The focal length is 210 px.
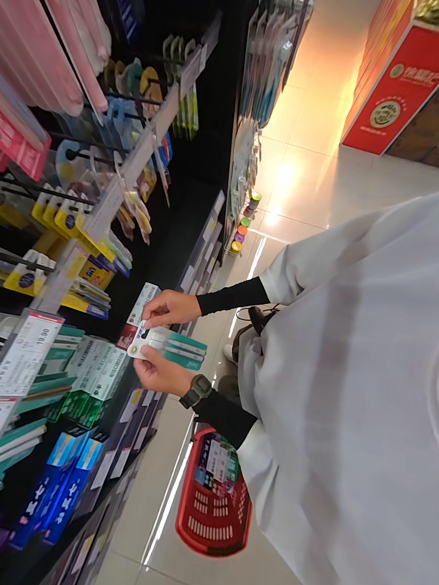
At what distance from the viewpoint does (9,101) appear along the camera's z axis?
0.239m

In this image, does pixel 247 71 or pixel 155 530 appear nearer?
pixel 247 71

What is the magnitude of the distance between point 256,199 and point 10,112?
1.354 metres

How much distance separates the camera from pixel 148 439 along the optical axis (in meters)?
1.185

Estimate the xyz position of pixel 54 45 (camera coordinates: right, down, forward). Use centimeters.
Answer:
(-20.3, -30.3, 26.4)

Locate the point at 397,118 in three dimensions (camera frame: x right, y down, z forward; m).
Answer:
(1.480, -1.451, 1.788)

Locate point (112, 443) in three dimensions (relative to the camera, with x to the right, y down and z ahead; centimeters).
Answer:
(-32.2, 45.6, 64.9)

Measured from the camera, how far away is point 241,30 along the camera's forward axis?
20.32 inches

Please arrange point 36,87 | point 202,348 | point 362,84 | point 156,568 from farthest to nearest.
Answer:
point 362,84
point 156,568
point 202,348
point 36,87

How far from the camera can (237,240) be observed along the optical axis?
4.684ft

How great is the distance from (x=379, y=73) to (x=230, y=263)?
6.021 feet

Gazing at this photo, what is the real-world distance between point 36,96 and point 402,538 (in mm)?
630

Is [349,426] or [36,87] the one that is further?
[36,87]

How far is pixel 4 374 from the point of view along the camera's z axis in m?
0.245

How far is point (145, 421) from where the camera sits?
100.2cm

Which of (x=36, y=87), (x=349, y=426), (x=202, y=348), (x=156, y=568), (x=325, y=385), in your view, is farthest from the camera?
(x=156, y=568)

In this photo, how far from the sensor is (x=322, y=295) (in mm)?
316

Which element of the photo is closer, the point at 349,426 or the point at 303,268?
the point at 349,426

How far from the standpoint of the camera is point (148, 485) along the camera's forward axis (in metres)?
1.482

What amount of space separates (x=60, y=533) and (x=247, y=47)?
52.79 inches

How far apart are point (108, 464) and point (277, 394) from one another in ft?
2.070

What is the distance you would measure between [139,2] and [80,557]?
151.0 cm

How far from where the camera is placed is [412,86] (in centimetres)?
159.8
